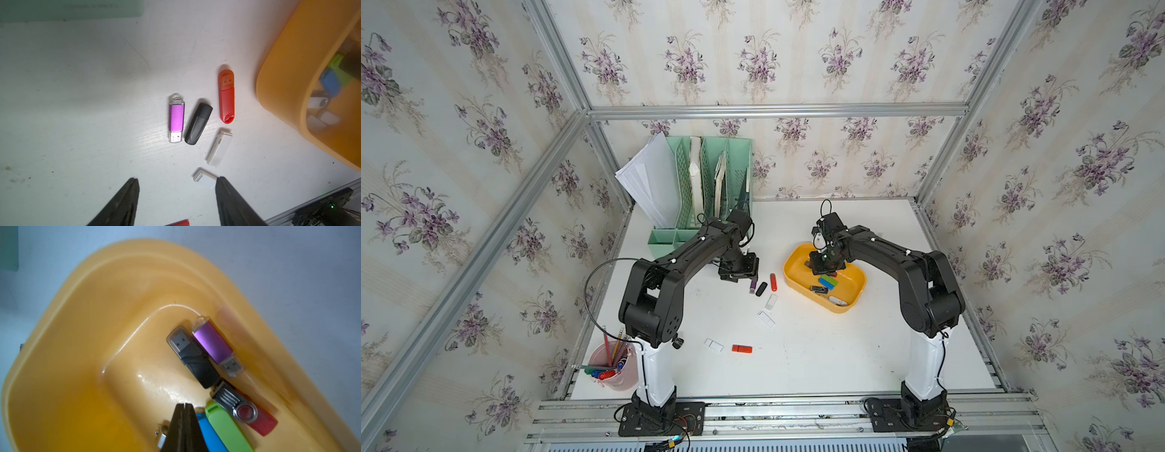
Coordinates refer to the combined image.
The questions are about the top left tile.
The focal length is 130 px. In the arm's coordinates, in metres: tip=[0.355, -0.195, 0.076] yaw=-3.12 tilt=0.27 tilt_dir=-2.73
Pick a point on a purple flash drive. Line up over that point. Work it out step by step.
Purple flash drive: at (176, 117)
Going straight down, the gripper lands at: (165, 135)
Offset right in the picture: about 0.013 m
Offset up in the picture: about 0.025 m
Picture right, in the arm's axes = (cos(yaw), sin(yaw)) = (cos(-3.12), sin(-3.12)) = (-1.000, -0.022)
Picture up, in the arm's axes = (-sin(yaw), cos(yaw)) = (0.022, -1.000)
Move = offset right * picture right + offset up * picture up = 0.013 * (-1.000, -0.022) + 0.025 * (0.022, -1.000) = (-0.012, -0.025) m
Target = tip + move = (0.355, -0.195) + (-0.012, -0.025) = (0.343, -0.220) m
Length of the move = sqrt((-0.012)^2 + (-0.025)^2) = 0.028 m
Already lined up (within 0.02 m)? 0.028 >= 0.02, so no
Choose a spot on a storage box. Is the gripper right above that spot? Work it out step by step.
Storage box: at (283, 78)
Going straight down, the gripper lands at: (165, 135)
Offset right in the picture: about 0.112 m
Offset up in the picture: about 0.066 m
Picture right, in the arm's axes = (cos(yaw), sin(yaw)) = (cos(-3.12), sin(-3.12)) = (-1.000, -0.022)
Picture up, in the arm's axes = (-sin(yaw), cos(yaw)) = (0.022, -1.000)
Move = offset right * picture right + offset up * picture up = 0.112 * (-1.000, -0.022) + 0.066 * (0.022, -1.000) = (-0.111, -0.068) m
Target = tip + move = (0.355, -0.195) + (-0.111, -0.068) = (0.244, -0.263) m
Length of the move = sqrt((-0.111)^2 + (-0.068)^2) = 0.130 m
Lined up (within 0.02 m)? 0.130 >= 0.02, so no
